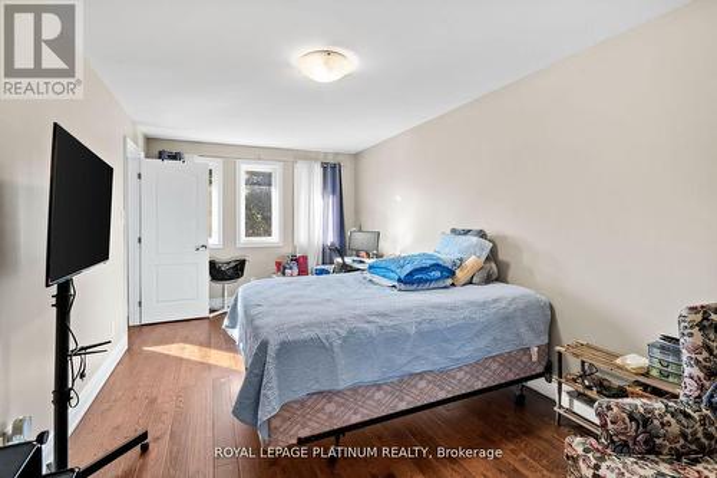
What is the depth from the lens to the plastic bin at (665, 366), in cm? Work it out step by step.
Edge pixels: (648, 361), (682, 366)
True size across the line of sight ≈ 17.2 cm
Apparent size = sqrt((682 - 648)^2 + (366 - 361)^2) = 34 px
Focal length ≈ 360 px
Distance from the camera = focal length * true size / apparent size = 360 * 17.2 / 34 = 182.1 cm
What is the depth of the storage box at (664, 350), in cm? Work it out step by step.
Edge pixels: (647, 347), (681, 354)
True size across the line of sight ≈ 17.6 cm
Apparent size = sqrt((681 - 647)^2 + (354 - 347)^2) = 35 px
Distance from the camera = focal length * true size / apparent size = 360 * 17.6 / 35 = 181.0 cm
